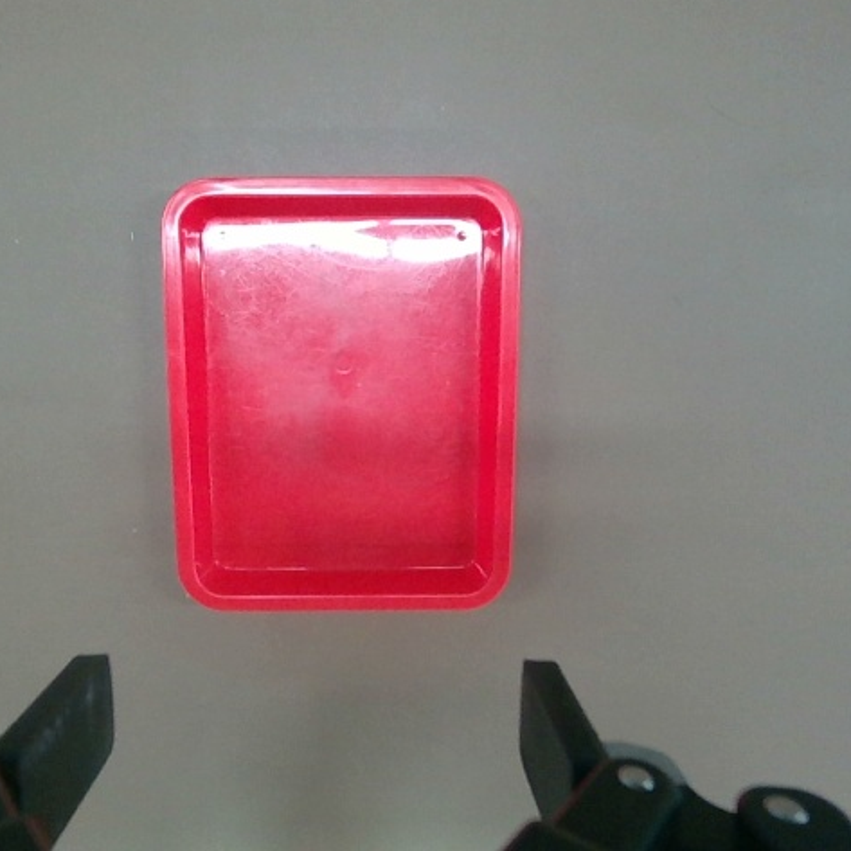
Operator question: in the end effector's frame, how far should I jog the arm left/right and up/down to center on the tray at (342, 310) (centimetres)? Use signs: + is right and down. (-0.7, -10.2)
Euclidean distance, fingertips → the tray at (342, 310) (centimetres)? 41.5
